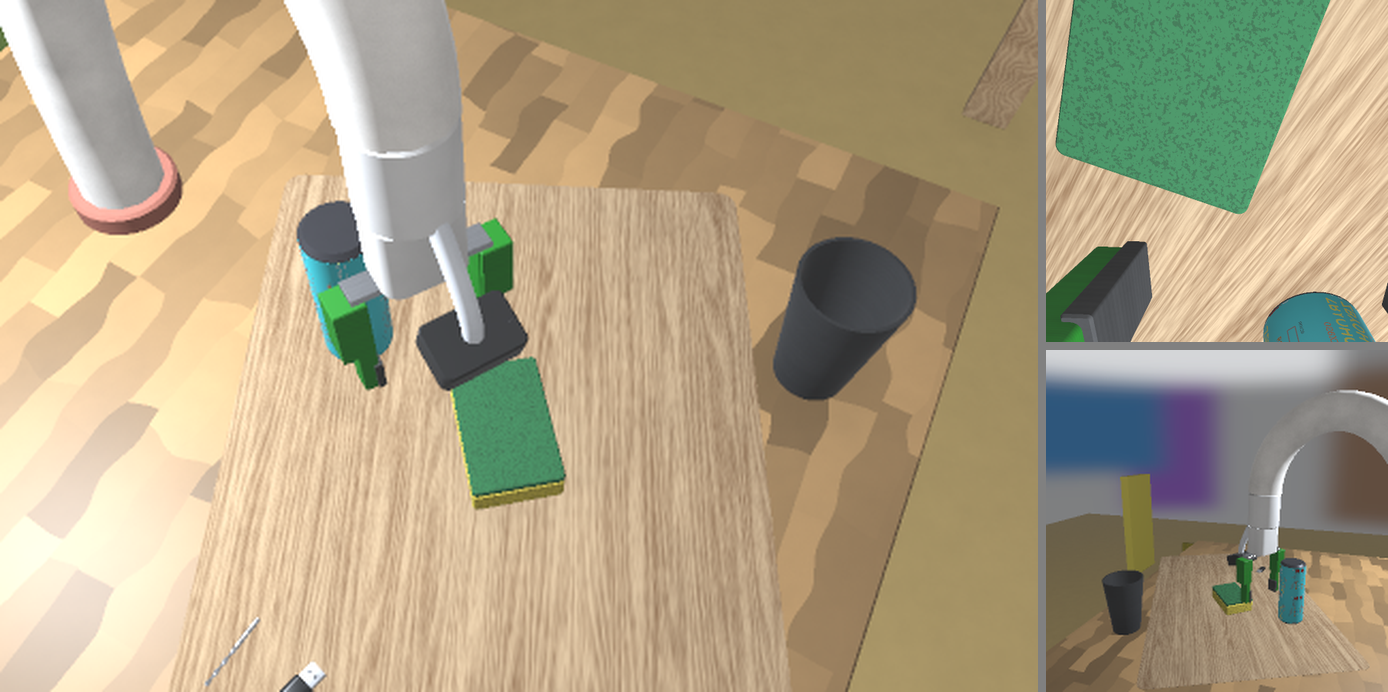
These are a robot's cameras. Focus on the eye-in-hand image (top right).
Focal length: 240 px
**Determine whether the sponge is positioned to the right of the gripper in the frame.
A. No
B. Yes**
A

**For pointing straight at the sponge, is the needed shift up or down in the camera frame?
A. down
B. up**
B

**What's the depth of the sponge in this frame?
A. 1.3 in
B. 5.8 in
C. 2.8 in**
C

